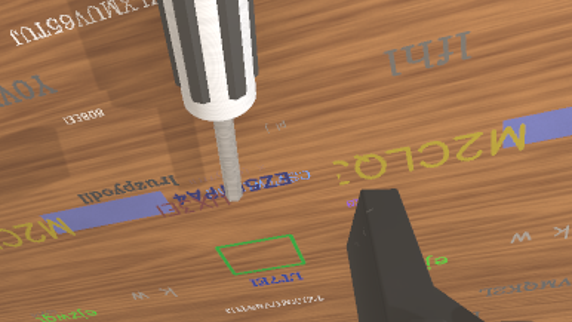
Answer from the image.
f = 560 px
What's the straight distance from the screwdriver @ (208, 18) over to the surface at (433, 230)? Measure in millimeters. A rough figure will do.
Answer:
143
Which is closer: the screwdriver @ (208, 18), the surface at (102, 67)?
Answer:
screwdriver @ (208, 18)
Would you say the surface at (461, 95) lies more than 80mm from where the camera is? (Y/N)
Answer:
Y
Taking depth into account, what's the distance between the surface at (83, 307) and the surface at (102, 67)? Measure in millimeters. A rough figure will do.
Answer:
160
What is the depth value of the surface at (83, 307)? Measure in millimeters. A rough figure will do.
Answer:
275
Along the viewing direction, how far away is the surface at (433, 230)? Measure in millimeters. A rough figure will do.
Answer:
230
